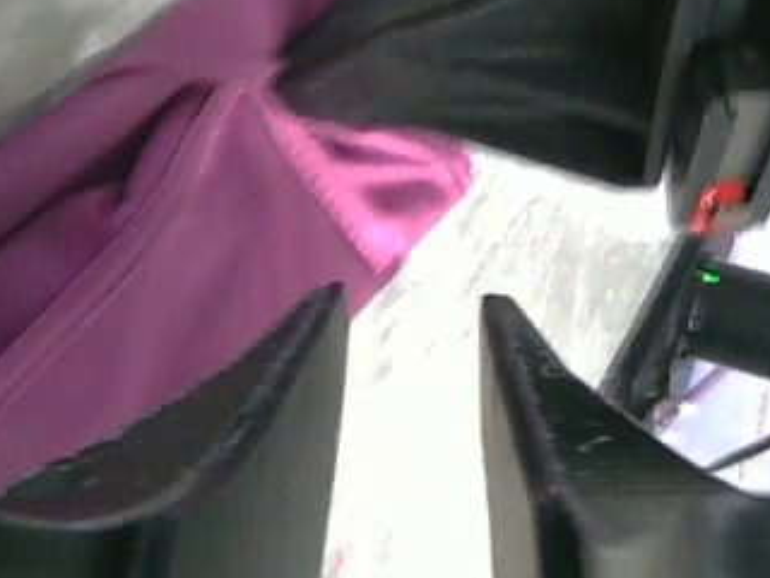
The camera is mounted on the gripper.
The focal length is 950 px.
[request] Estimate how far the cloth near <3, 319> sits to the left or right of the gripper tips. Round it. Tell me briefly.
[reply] The off-center distance of the cloth near <3, 319> from the gripper centerline is 6 cm left.
